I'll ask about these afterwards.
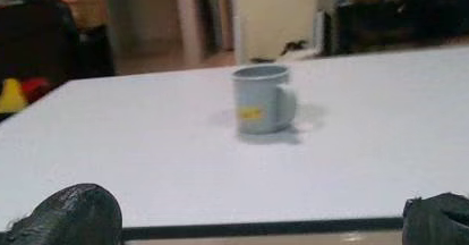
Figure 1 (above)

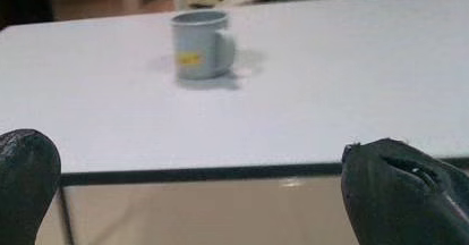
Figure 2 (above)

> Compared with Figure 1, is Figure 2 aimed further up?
no
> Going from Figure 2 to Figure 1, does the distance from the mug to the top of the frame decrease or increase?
increase
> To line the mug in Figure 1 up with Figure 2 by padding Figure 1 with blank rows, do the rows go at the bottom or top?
bottom
